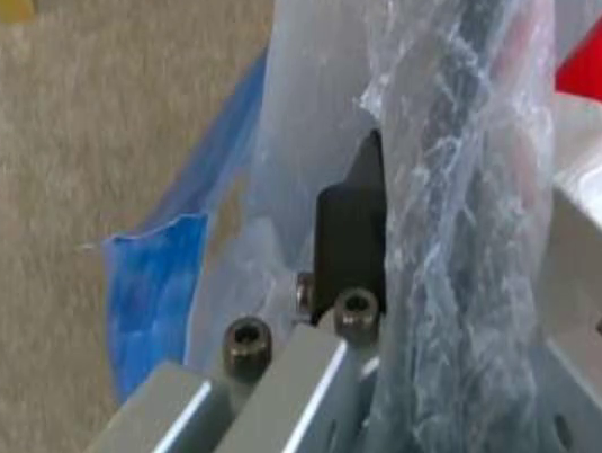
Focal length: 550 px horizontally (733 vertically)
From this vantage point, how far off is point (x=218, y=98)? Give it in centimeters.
Close to 44.5 cm.
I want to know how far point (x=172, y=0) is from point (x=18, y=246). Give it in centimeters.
They're about 18.4 cm apart.
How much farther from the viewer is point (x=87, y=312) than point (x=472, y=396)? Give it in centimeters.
31.7 cm, approximately.
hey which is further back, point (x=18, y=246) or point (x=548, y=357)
The more distant is point (x=18, y=246).
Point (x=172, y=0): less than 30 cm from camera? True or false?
False
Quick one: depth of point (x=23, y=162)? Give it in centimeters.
Close to 42.3 cm.
